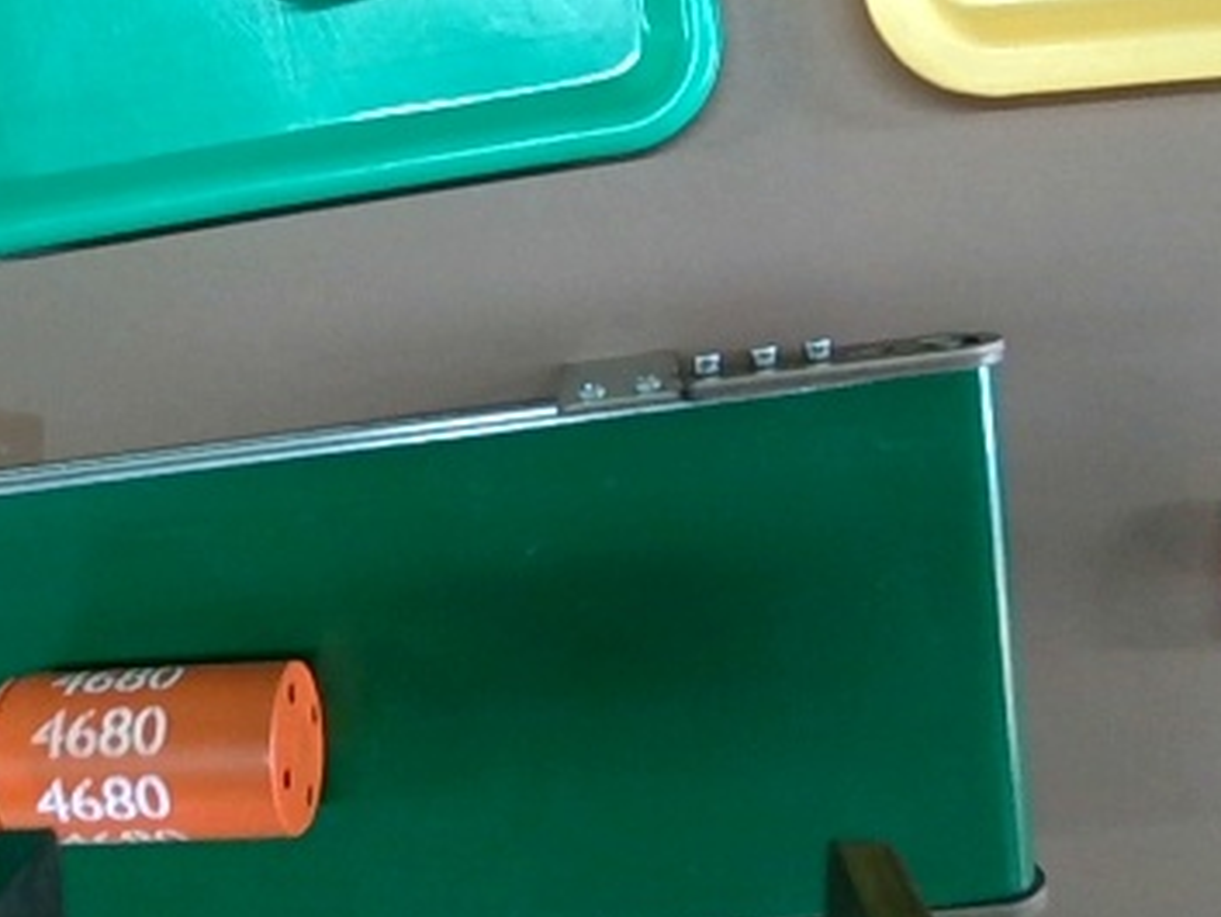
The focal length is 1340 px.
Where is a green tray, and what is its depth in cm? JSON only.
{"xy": [77, 70], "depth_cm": 41.1}
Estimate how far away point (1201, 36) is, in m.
0.362
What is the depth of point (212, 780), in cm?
34.6
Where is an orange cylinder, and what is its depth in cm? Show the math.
Location: (115, 756)
Edge pixels: (147, 669), (153, 838)
Span in the image = √((153 - 147)² + (838 - 669)²) = 169 px
Real span ≈ 4.4 cm
Depth = focal length × real span / span in the image = 1340 × 4.4 / 169 = 34.9 cm
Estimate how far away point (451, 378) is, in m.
0.421
